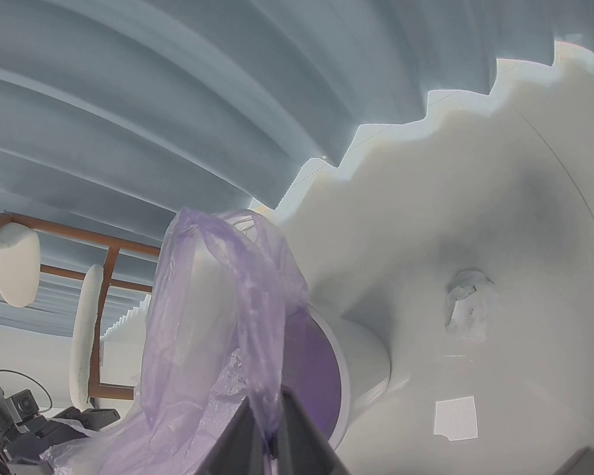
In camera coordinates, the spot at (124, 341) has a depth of 147 cm.
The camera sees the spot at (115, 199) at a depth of 57 cm.
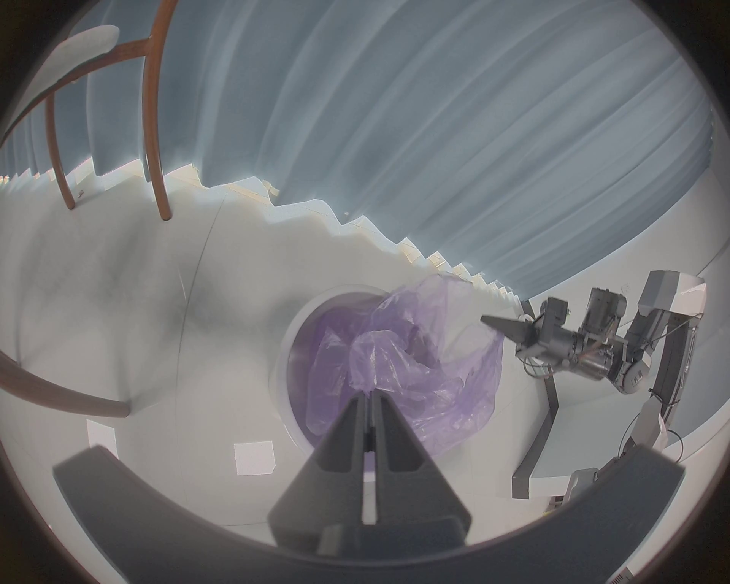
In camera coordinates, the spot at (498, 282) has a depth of 117 cm.
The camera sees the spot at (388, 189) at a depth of 58 cm.
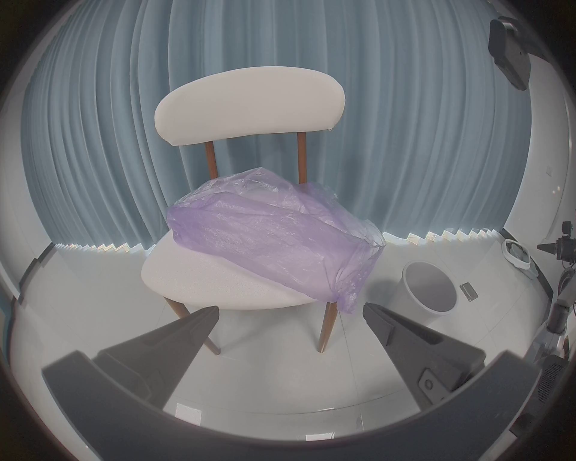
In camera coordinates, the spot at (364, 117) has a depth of 50 cm.
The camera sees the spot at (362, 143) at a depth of 56 cm.
